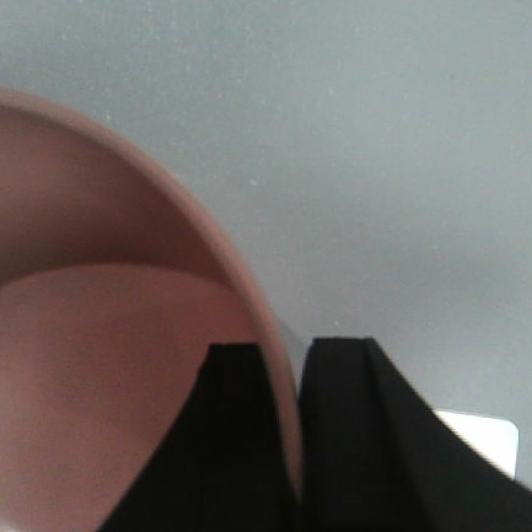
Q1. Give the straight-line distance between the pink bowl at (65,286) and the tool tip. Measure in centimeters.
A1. 7.2 cm.

